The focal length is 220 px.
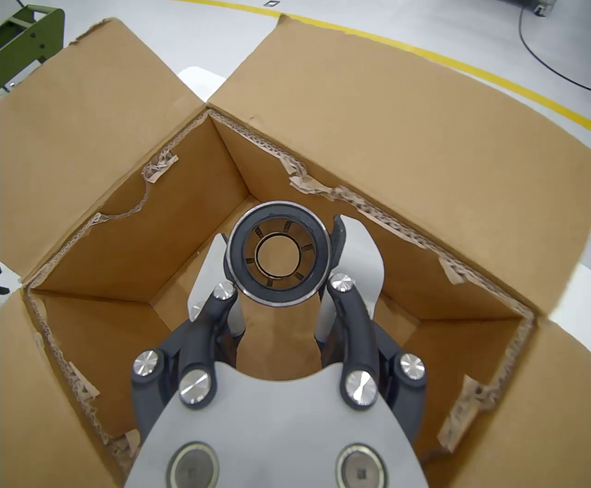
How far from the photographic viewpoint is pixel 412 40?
1.361 m

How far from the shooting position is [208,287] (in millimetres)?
96

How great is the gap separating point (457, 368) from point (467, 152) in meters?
0.145

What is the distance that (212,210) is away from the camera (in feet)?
0.977

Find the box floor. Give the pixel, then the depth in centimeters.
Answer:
(277, 342), 26.6 centimeters

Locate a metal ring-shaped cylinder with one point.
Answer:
(278, 253)

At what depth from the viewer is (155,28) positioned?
1.751 meters

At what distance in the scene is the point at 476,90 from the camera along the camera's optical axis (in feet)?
0.469

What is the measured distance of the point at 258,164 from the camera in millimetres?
222

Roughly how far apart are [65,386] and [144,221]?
0.147 meters

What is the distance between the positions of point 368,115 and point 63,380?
0.286m

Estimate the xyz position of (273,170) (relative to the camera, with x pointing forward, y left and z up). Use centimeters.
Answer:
(20.7, 1.4, 5.8)

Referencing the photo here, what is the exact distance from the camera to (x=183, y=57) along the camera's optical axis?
156.2 centimetres

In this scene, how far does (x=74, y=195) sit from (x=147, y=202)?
0.056 meters

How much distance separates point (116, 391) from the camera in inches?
6.14

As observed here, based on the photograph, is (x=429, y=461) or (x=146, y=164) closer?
(x=429, y=461)

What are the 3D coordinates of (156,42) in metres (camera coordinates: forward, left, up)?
(1.673, 1.069, 1.550)

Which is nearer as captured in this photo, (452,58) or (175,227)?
(175,227)

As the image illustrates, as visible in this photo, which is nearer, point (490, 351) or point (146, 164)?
point (490, 351)
